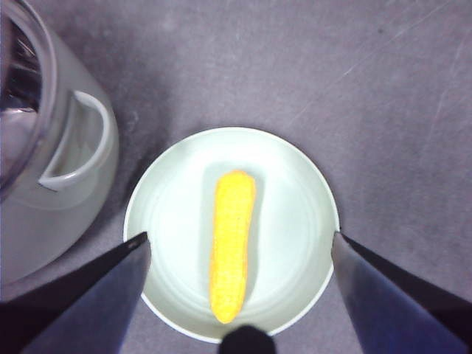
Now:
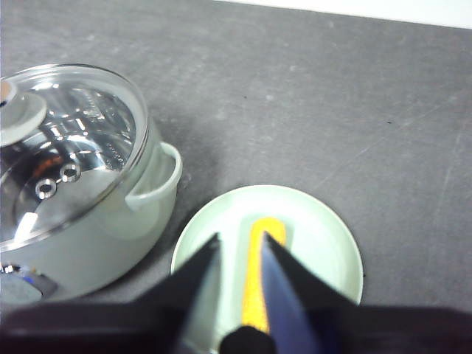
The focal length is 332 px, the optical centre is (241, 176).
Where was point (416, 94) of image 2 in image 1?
out of view
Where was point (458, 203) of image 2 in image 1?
[449, 137]
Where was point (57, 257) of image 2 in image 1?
out of view
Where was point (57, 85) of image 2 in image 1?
out of view
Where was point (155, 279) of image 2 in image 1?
[108, 246]
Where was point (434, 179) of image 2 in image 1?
[426, 107]
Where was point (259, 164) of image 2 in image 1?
[221, 95]
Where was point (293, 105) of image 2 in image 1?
[262, 7]
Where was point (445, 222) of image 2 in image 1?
[432, 161]
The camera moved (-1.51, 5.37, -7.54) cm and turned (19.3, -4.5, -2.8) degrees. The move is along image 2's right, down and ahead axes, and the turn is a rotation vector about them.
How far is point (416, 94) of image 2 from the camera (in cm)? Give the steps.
Same point in image 1: out of view, so can't triangulate
Depth ≈ 52.3 cm
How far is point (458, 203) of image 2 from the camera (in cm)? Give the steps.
Same point in image 1: (449, 137)
Lens distortion: small
Corrected for the turn = (449, 137) rotated by (-19.3, 4.5, 2.8) degrees = (492, 263)
Parallax in y = 263 − 203 = 60 px
Pixels from centre = 263 − 176 = 87 px
Depth = (focal length × move down − pixels from centre × move ahead) ÷ parallax = (332 × 5.37 − 87 × (-7.54)) ÷ 60 = (1782.84 − (-655.98)) ÷ 60 = 2438.82 ÷ 60 = 40.6 cm
